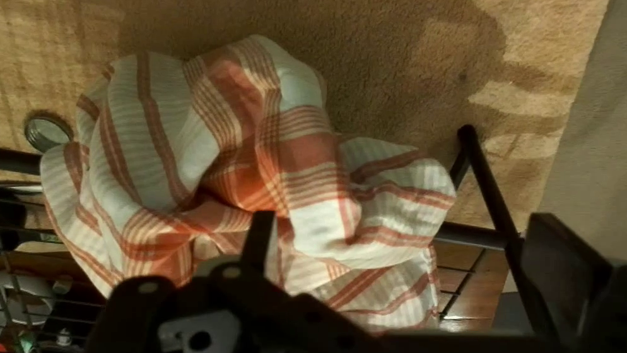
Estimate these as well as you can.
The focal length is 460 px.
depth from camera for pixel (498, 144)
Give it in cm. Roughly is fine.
Around 45 cm.

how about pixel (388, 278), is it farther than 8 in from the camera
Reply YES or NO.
YES.

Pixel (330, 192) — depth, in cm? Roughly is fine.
Around 22 cm.

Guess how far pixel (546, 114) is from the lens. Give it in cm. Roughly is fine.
Around 43 cm.

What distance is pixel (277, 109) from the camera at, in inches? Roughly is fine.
Around 10 in.

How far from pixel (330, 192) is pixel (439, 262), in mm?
Around 392 mm.

